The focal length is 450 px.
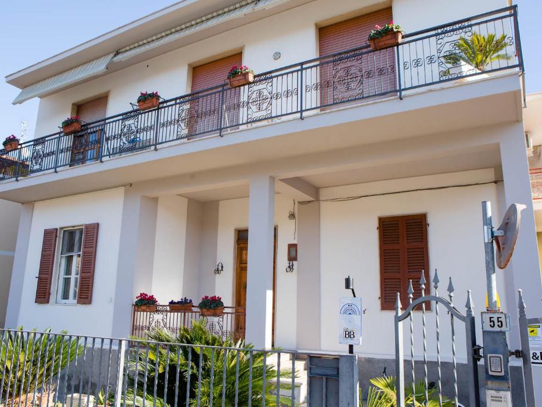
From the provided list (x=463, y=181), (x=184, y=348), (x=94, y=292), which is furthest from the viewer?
(x=94, y=292)

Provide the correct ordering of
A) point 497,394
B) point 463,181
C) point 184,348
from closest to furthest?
point 497,394
point 184,348
point 463,181

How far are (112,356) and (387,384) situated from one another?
483cm

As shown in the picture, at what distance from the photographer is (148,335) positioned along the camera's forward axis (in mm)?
5737

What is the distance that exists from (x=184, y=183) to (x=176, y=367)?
4.96 meters

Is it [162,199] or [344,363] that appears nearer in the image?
[344,363]

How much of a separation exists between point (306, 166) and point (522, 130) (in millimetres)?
3298

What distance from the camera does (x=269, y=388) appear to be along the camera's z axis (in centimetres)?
462

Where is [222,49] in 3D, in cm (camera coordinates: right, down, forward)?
(-103, -329, 960)

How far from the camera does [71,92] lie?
1216 centimetres

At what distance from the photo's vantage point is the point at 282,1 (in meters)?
8.22

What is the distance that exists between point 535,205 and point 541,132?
5.92 feet

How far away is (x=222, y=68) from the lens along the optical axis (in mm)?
9781

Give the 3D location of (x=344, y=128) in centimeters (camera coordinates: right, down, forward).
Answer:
(111, -113, 675)

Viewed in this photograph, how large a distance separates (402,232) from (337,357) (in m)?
5.18

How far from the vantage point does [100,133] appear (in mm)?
10007

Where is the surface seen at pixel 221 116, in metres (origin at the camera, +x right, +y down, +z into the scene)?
(-0.87, -1.51, 7.80)

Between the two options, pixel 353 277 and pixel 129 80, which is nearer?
pixel 353 277

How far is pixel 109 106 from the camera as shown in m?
11.1

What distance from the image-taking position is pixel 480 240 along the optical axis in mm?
7739

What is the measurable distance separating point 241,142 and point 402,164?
9.36 feet

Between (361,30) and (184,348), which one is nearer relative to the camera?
(184,348)

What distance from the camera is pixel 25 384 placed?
6.09 metres
